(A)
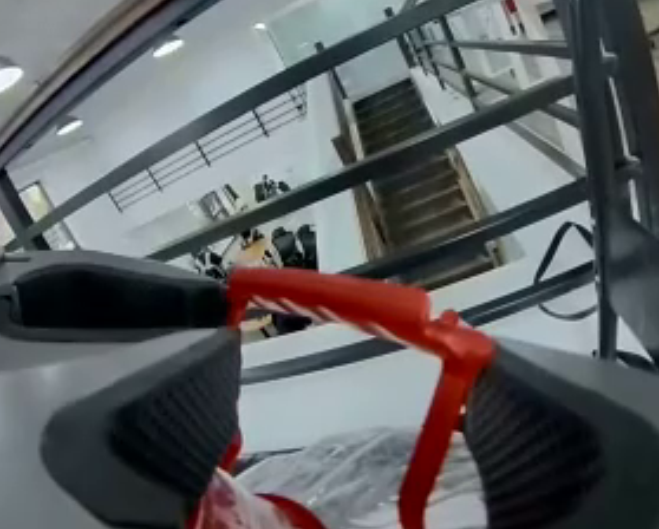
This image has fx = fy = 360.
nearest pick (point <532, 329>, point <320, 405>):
Point <532, 329>
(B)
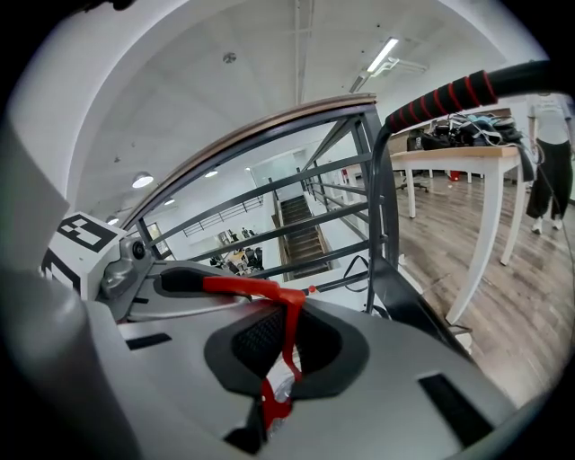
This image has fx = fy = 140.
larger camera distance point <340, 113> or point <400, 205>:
Point <400, 205>
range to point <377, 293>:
13.2 inches
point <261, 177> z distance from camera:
264.9 inches
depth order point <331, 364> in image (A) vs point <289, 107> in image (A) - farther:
Point <289, 107> in image (A)
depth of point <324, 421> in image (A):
33.0 inches
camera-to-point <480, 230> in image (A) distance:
21.9 inches
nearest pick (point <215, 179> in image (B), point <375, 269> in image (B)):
Point <375, 269> in image (B)
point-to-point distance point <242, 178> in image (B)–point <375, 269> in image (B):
267.5 inches
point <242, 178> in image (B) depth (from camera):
238.6 inches
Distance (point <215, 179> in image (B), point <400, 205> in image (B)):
280.6 inches
